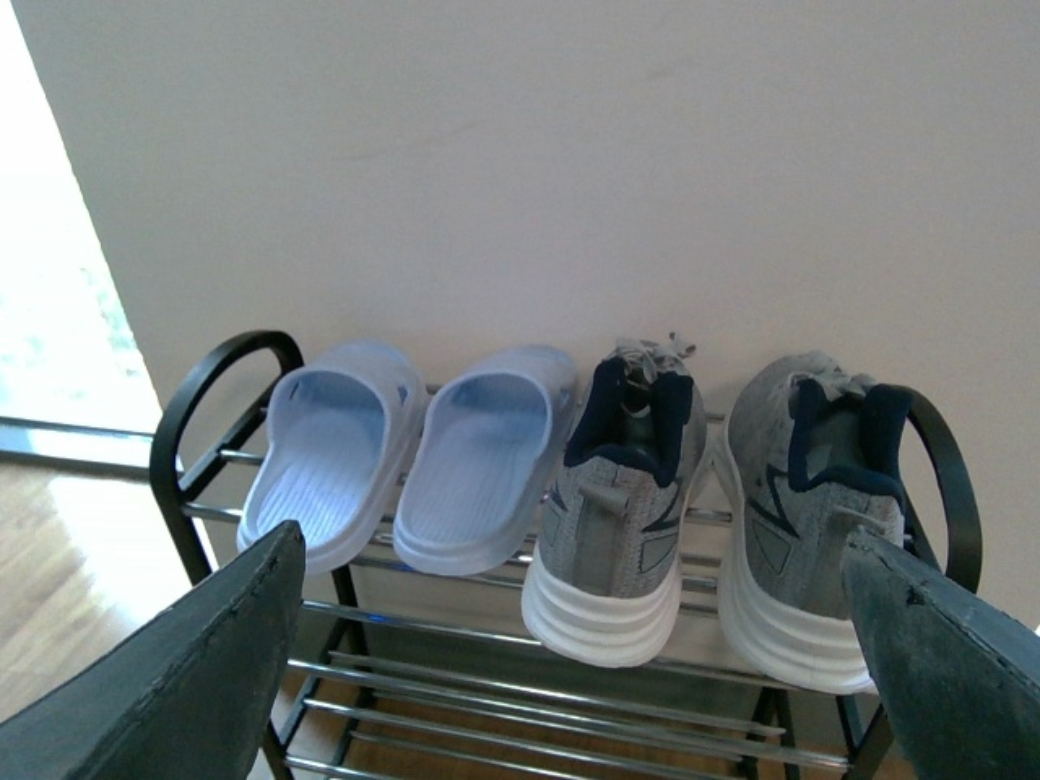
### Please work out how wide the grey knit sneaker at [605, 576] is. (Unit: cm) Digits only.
6.2

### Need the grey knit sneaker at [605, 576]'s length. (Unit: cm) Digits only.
19.6

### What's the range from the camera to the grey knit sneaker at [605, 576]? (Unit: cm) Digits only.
30.4

